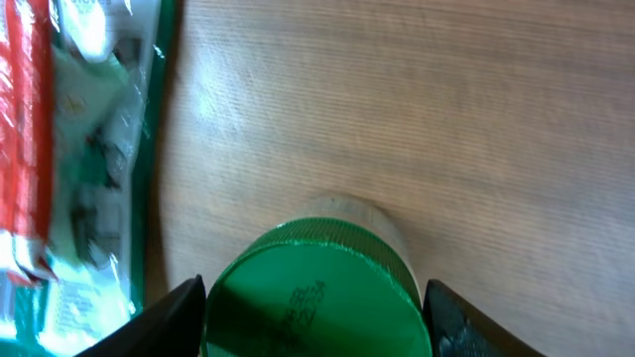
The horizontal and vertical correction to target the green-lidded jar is 0.001 m right and 0.010 m up.
